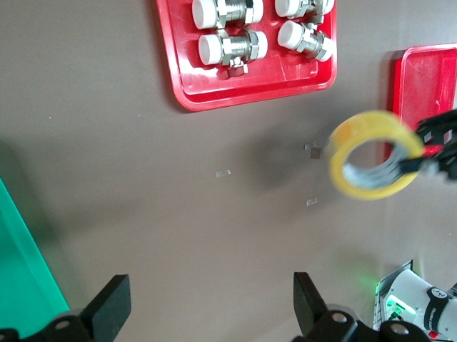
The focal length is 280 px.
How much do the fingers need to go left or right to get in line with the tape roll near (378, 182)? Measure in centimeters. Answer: 23.9 cm to the right
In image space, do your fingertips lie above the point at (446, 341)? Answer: yes
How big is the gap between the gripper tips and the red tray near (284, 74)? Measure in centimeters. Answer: 43.9 cm
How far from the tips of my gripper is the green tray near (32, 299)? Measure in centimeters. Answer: 36.6 cm
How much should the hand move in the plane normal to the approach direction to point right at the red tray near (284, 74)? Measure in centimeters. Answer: 10.9 cm to the right; 21.5 cm up
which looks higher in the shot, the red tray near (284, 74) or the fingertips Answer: the red tray near (284, 74)
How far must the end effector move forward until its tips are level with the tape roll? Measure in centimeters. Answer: 26.5 cm
